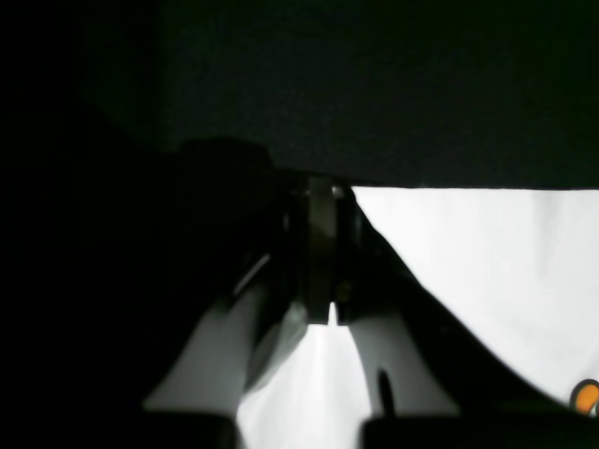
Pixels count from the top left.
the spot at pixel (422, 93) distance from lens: 16.5 centimetres.
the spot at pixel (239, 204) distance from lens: 14.1 centimetres.
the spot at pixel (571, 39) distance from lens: 20.0 centimetres.
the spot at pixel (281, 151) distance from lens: 14.4 centimetres.
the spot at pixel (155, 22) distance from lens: 12.7 centimetres.
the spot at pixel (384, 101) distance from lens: 15.9 centimetres.
